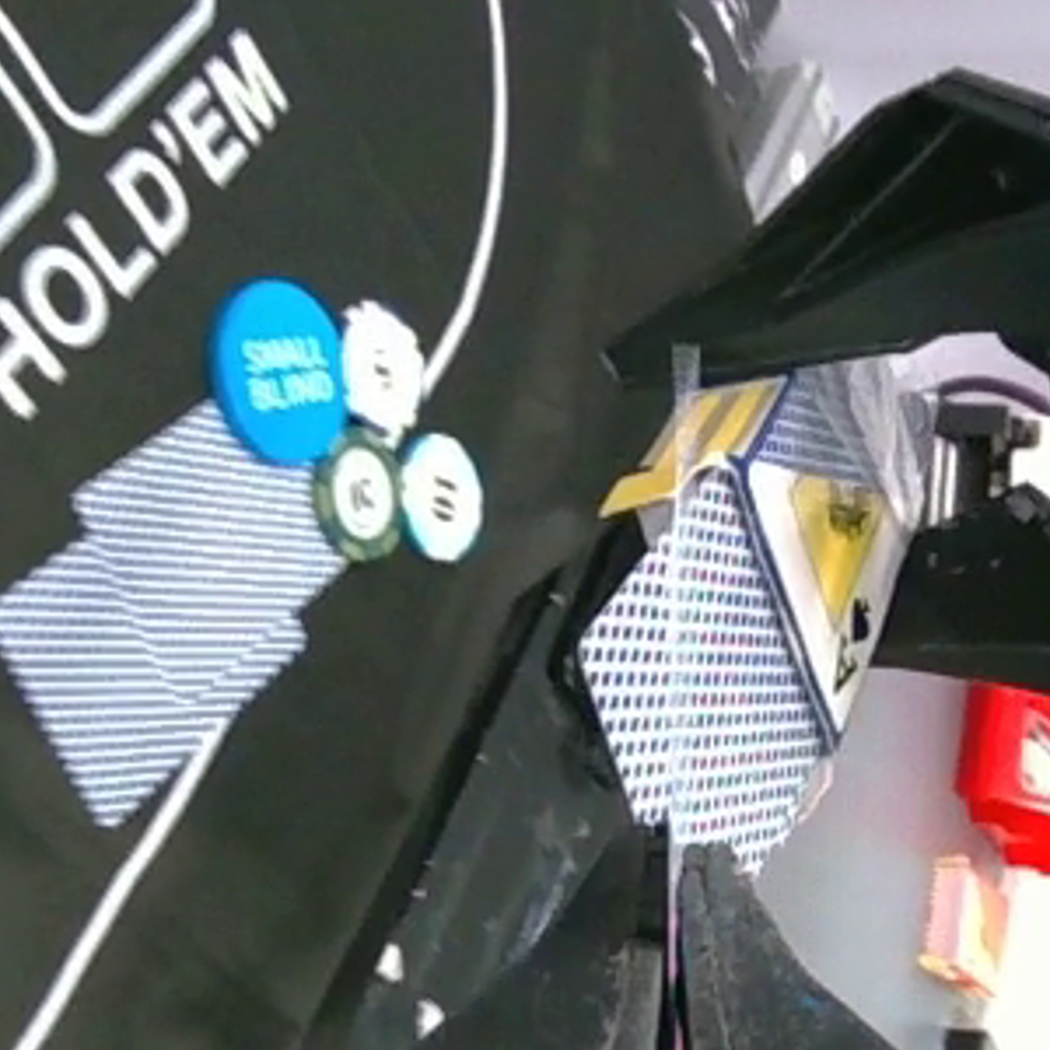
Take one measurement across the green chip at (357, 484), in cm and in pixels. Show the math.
Actual size: about 3.7 cm
Edges: (357, 435), (357, 561)
Size in the image = 561 - 435 = 126 px
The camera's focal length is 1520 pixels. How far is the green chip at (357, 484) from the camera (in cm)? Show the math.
Distance from the camera = focal length * actual size / size in the image = 1520 * 3.7 / 126 = 44.6 cm
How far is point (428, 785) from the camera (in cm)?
48.3
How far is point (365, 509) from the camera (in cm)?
45.4
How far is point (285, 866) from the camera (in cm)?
42.5
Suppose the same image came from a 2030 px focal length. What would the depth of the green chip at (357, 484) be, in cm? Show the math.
Distance from the camera = focal length * actual size / size in the image = 2030 * 3.7 / 126 = 59.6 cm
